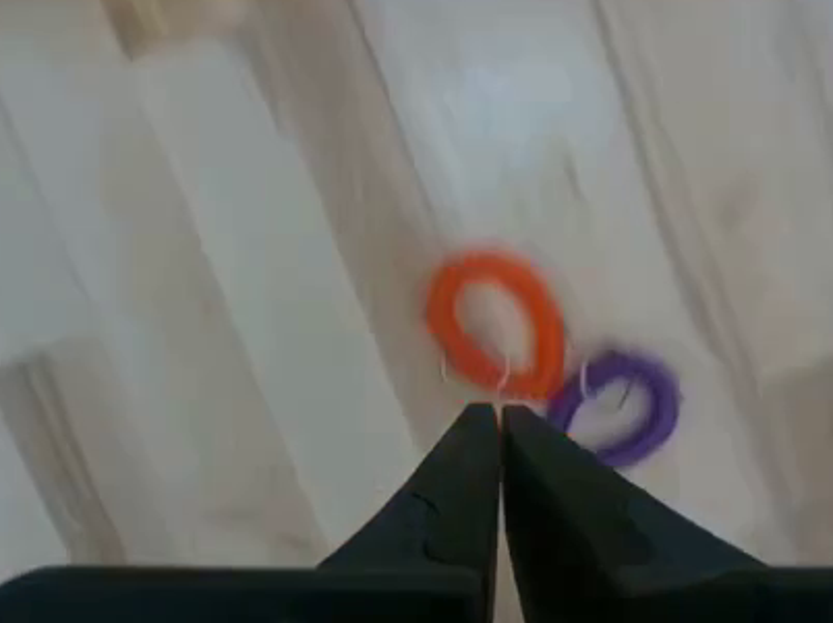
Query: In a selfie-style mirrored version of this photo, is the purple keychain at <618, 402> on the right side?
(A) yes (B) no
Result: (B)
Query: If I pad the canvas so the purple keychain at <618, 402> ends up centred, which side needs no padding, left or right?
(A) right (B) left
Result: (B)
